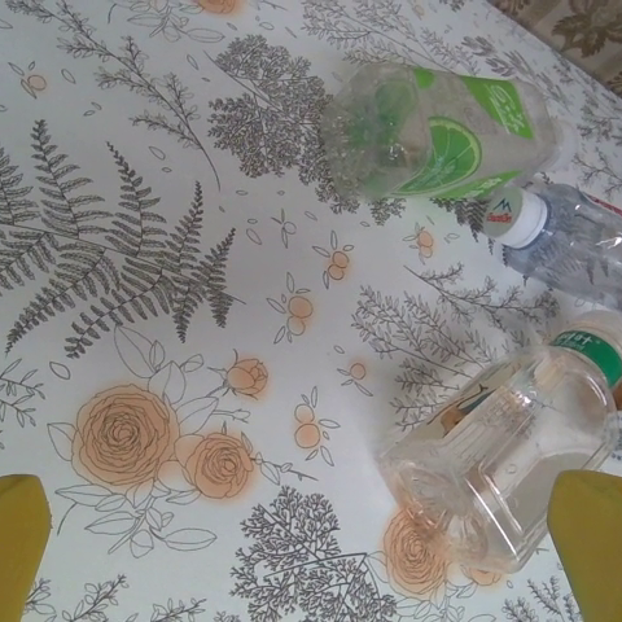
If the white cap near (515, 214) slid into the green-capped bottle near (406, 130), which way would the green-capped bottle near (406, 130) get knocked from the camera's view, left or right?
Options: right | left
left
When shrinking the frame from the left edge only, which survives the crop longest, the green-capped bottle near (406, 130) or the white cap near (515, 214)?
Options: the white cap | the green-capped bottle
the white cap
